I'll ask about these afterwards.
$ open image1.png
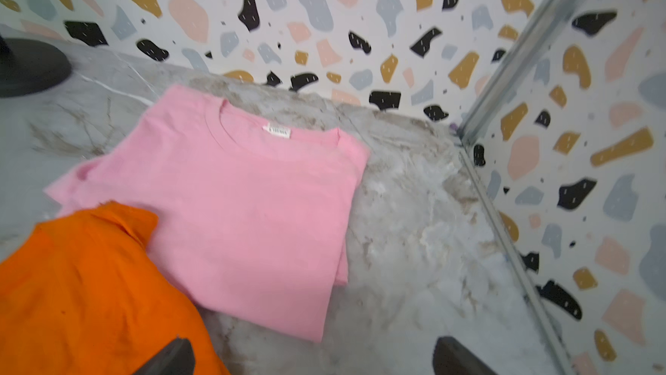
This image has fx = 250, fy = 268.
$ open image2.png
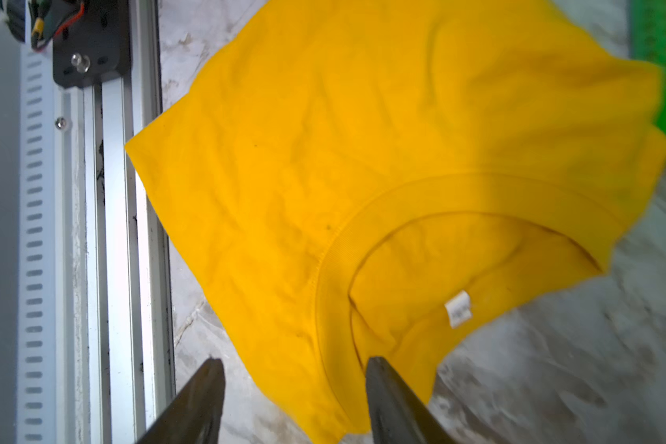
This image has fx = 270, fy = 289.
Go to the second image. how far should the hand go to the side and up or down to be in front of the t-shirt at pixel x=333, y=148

Right: 2.2 cm, up: 5.1 cm

